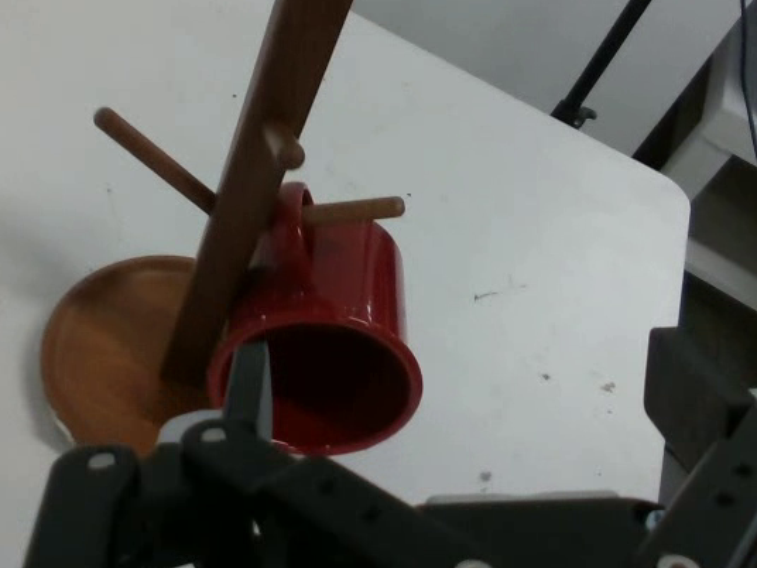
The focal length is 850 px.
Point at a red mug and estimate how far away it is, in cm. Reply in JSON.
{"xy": [321, 297], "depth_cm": 37.3}
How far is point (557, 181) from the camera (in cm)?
74.0
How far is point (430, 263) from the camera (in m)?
0.62
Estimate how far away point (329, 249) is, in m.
0.40
